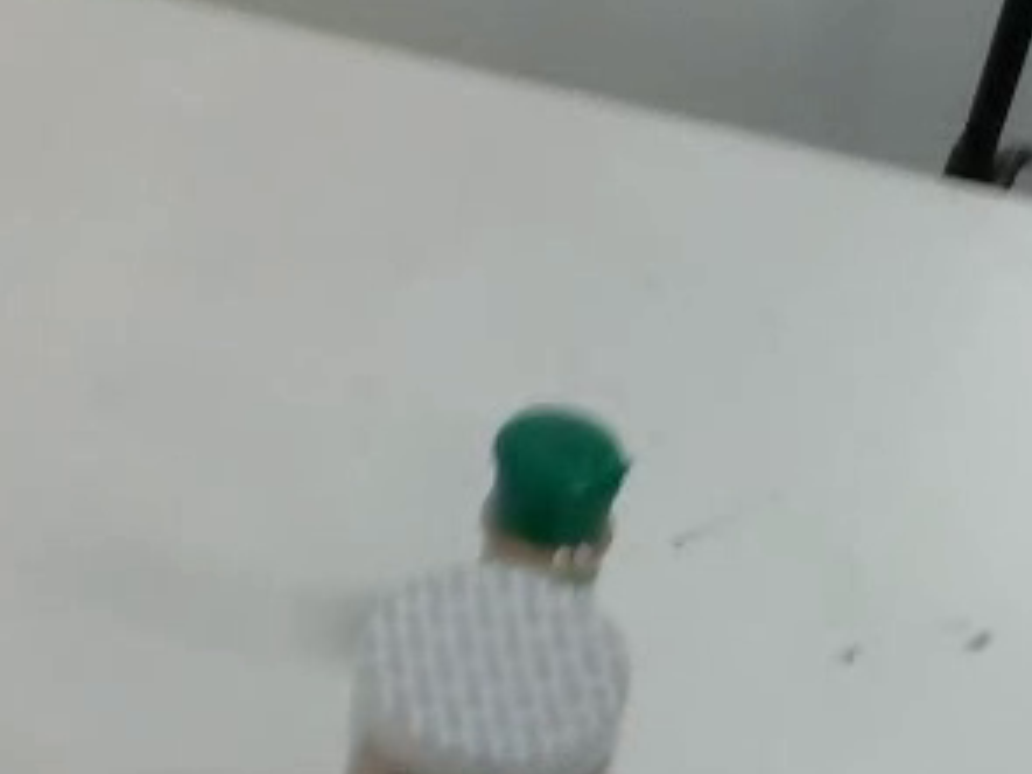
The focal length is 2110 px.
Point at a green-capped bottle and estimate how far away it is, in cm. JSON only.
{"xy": [557, 481], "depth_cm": 57.4}
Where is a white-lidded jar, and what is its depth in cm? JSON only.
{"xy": [477, 768], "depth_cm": 47.9}
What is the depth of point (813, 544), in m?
0.733
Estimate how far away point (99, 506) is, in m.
0.680
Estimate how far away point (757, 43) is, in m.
1.311
